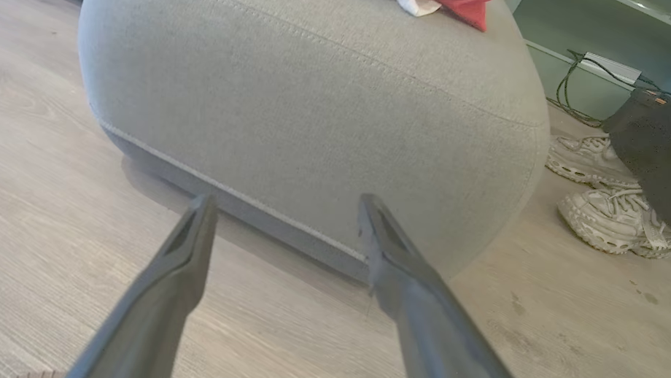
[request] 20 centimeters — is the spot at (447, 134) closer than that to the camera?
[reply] No.
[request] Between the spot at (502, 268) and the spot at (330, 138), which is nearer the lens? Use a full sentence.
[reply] Of the spot at (502, 268) and the spot at (330, 138), the one nearer the lens is the spot at (330, 138).
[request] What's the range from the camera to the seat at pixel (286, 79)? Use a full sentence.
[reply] By my estimate, the seat at pixel (286, 79) is 35.3 centimeters from the camera.
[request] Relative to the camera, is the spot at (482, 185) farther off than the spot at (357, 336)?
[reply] No.
